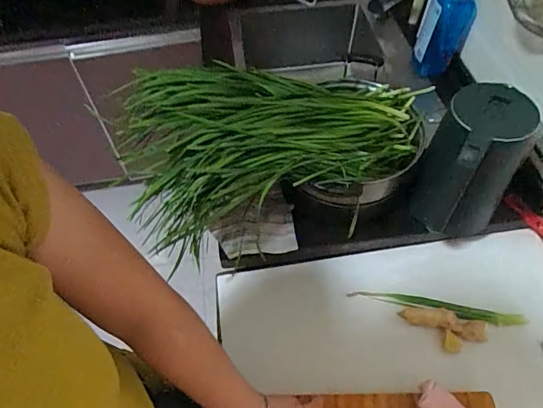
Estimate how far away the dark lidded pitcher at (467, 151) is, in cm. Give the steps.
Edges: (512, 85), (433, 231)
True span ≈ 25.9 cm
Span in the image = √((512 - 433)² + (231 - 85)²) = 166 px
Focal length ≈ 430 px
Depth = focal length × true span / span in the image = 430 × 25.9 / 166 = 67.1 cm
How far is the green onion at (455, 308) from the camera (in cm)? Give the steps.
Edges: (354, 293), (527, 323)
True span ≈ 29.3 cm
Span in the image = √((527 - 354)² + (323 - 293)²) = 176 px
Depth = focal length × true span / span in the image = 430 × 29.3 / 176 = 71.6 cm
